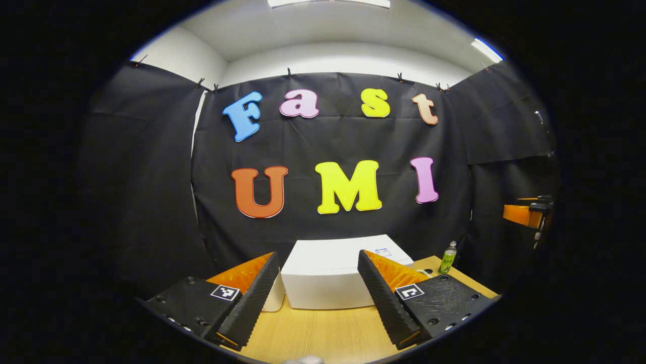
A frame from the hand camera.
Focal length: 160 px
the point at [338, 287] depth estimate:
372 mm
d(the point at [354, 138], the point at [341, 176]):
237 mm
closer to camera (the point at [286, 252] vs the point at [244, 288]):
the point at [244, 288]
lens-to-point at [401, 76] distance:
805 mm
